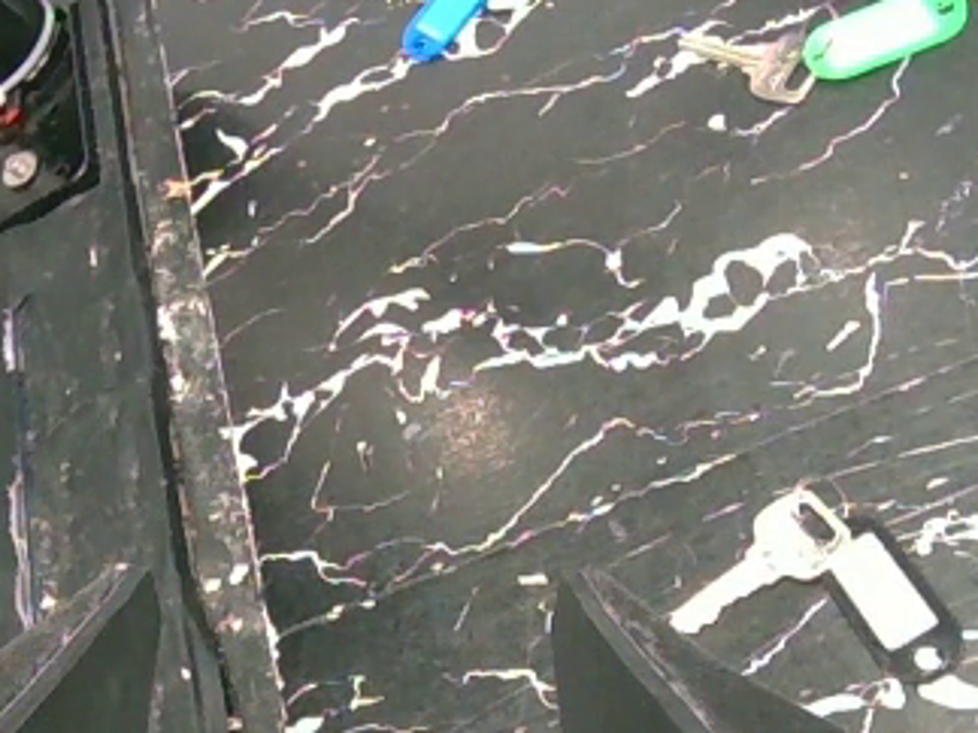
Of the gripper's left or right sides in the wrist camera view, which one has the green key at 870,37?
right
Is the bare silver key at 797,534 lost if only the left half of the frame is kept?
yes
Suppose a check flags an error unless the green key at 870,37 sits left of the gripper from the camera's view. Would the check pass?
no
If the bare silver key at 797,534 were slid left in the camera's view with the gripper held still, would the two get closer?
yes
